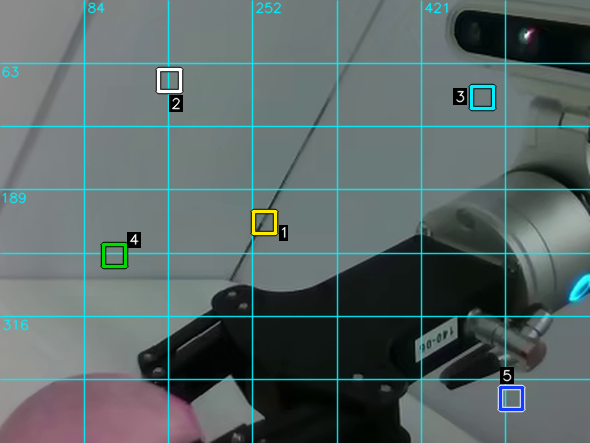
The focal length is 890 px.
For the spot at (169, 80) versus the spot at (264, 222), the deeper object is the spot at (264, 222).
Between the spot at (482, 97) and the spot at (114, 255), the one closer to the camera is the spot at (114, 255).
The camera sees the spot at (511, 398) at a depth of 32.3 in.
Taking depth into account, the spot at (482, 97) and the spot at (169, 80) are 12.3 in apart.
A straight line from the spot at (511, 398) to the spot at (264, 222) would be 11.4 in long.
